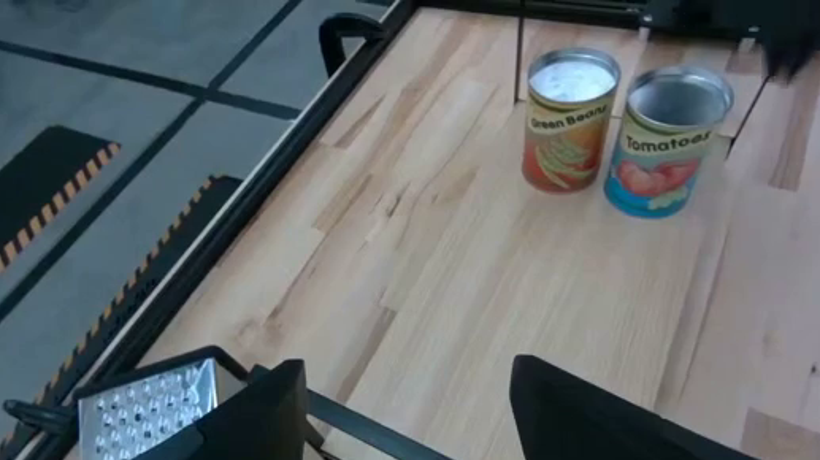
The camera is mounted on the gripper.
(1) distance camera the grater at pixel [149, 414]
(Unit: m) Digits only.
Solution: 0.393
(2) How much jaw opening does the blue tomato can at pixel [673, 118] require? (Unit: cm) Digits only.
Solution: 6.3
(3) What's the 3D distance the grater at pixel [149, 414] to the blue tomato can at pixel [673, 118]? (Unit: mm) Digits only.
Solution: 440
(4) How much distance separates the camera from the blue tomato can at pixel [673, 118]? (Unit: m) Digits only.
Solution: 0.358
